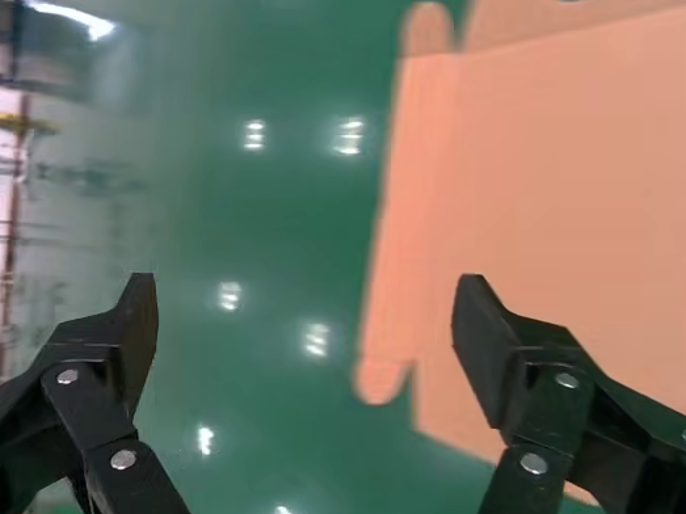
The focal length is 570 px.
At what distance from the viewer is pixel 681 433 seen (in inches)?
4.21

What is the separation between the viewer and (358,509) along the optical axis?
49.0cm

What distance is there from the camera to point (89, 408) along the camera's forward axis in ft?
0.317

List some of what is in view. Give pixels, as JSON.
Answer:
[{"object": "box", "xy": [610, 197]}]

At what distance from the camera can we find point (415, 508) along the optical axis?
0.441 m

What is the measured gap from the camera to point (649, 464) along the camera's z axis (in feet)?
0.351

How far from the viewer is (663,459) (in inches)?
4.11

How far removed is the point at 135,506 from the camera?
77 millimetres
